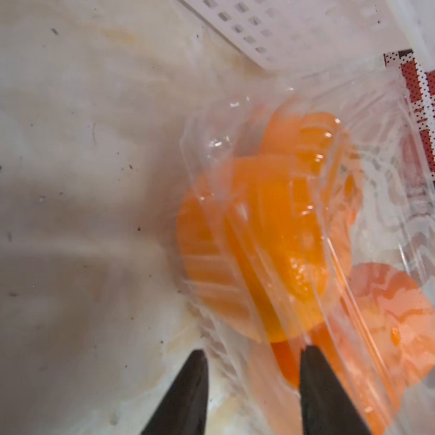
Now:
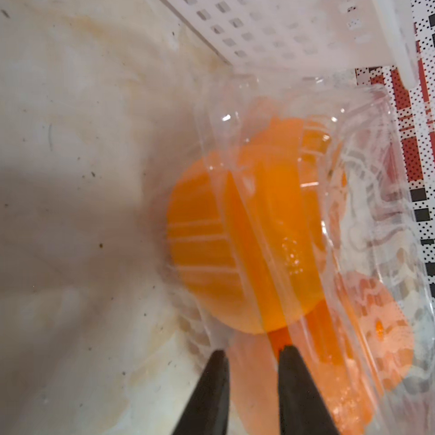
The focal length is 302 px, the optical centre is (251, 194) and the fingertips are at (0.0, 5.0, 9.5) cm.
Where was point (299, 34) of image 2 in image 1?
[315, 26]
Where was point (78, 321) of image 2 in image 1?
[121, 294]
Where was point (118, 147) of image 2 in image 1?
[151, 142]
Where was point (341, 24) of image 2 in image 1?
[355, 13]
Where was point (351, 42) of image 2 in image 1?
[367, 30]
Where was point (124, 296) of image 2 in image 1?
[159, 274]
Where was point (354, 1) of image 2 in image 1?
out of view
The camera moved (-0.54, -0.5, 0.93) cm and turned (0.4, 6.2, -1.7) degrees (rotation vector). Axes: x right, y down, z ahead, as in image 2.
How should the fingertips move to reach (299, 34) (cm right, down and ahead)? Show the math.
Match in image 1: (315, 26)
Lens distortion: small
With the camera's turn undone = (315, 26) rotated by (-0.4, -6.2, 1.7) degrees = (286, 33)
Shift in x = 286 - 299 = -13 px
Pixels from centre = 286 - 251 = 35 px
Depth = (focal length * move right - pixels from centre * move ahead) / shift = (302 * (-0.54) - 35 * 0.93) / (-13) = (-163.08 - 32.55) / (-13) = -195.63 / (-13) = 15.0 cm
Right of the camera ≈ 2.4 cm
Down from the camera ≈ -7.5 cm
Offset = (right, down, depth) - fingertips = (2.4, -7.5, 15.0) - (0.0, 5.0, 9.5) = (2.4, -12.5, 5.5) cm
Would the fingertips close on that exact spot? no
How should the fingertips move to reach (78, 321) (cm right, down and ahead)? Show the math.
Match in image 1: (121, 294)
Lens distortion: small
With the camera's turn undone = (121, 294) rotated by (-0.4, -6.2, 1.7) degrees = (77, 297)
Shift in y = 297 - 321 = -24 px
Pixels from centre = 297 - 194 = 103 px
Depth = (focal length * move down - pixels from centre * move ahead) / shift = (302 * (-0.5) - 103 * 0.93) / (-24) = (-151 - 95.79) / (-24) = -246.79 / (-24) = 10.3 cm
Right of the camera ≈ -6.0 cm
Down from the camera ≈ 4.1 cm
Offset = (right, down, depth) - fingertips = (-6.0, 4.1, 10.3) - (0.0, 5.0, 9.5) = (-6.0, -0.9, 0.8) cm
Would the fingertips close on that exact spot? no
